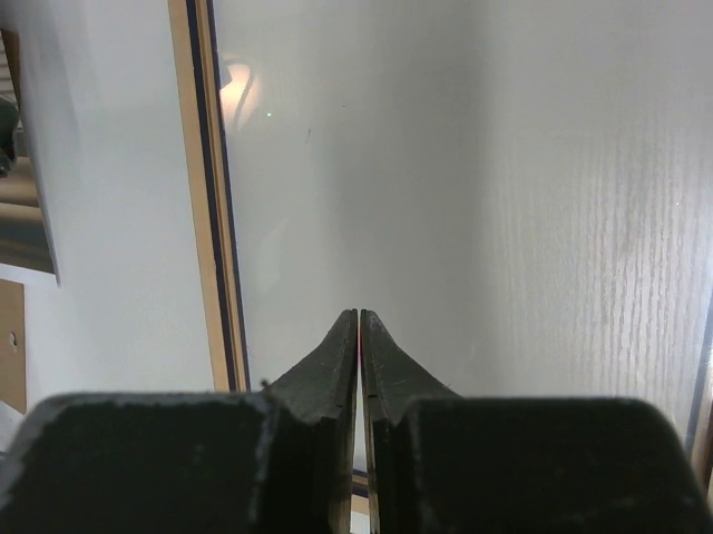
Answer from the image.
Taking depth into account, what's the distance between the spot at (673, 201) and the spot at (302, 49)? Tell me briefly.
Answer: I get 221 millimetres.
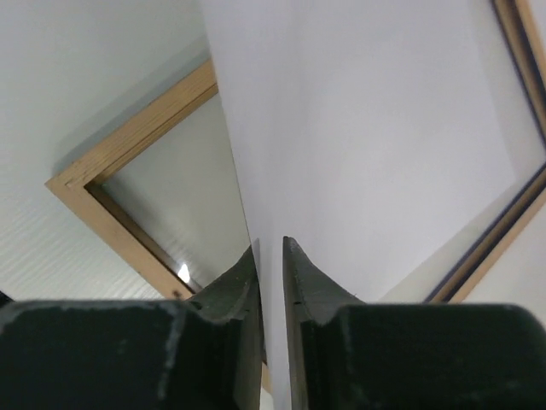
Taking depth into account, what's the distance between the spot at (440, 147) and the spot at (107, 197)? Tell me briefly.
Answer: I get 300 millimetres.
